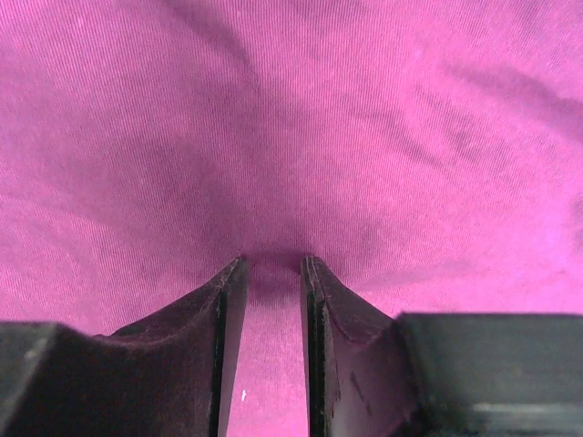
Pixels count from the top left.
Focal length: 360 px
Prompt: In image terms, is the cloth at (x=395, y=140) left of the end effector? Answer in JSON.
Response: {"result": false}

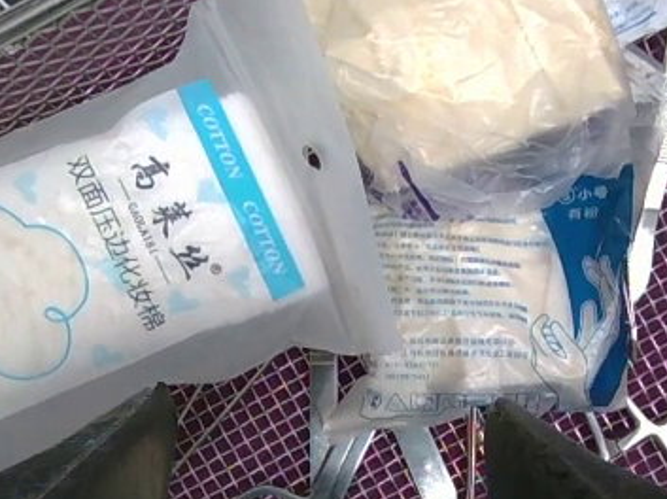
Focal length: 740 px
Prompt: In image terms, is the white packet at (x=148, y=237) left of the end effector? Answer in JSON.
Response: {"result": true}

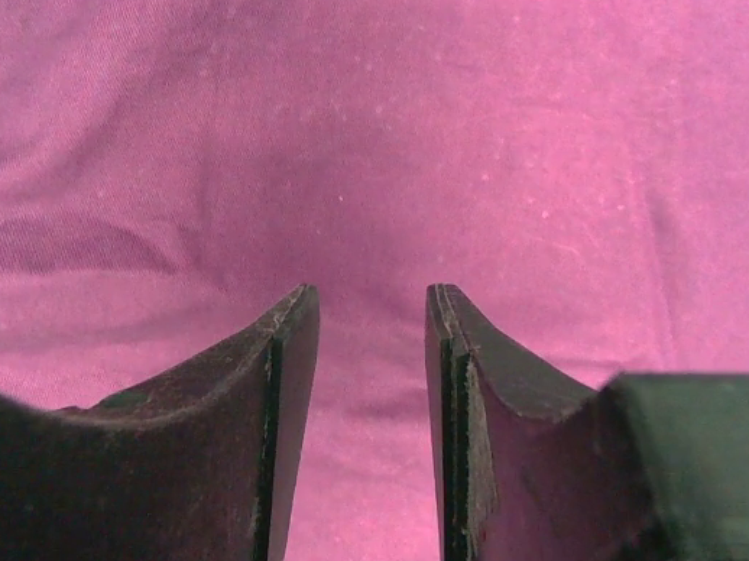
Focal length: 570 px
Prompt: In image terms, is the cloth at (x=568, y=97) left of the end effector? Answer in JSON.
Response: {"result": false}

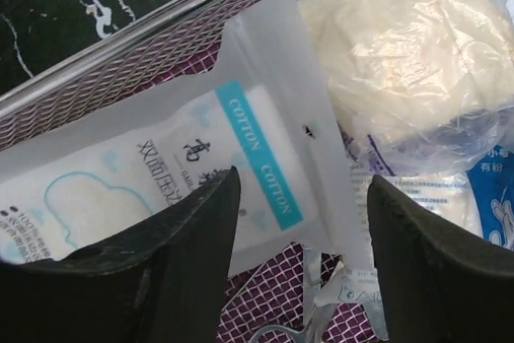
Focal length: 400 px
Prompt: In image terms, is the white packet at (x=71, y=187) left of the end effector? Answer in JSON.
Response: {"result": true}

